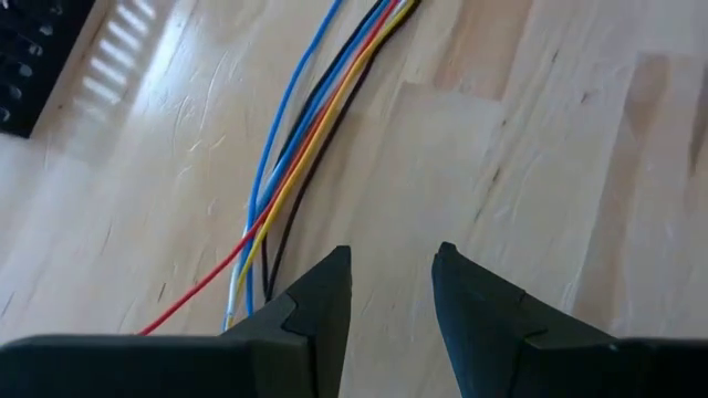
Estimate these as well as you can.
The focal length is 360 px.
Of the pair the spot at pixel (514, 323) and the spot at pixel (616, 232), the one farther out is the spot at pixel (616, 232).
From where the picture was taken, the spot at pixel (87, 301) is about 17.3 centimetres away.
The camera sees the spot at pixel (572, 185) at a depth of 13.5 centimetres.
Of the spot at pixel (478, 63) and the spot at pixel (668, 258), the camera is closer to the spot at pixel (668, 258).
Measured from the camera, the spot at pixel (622, 62) is 14.2 centimetres away.
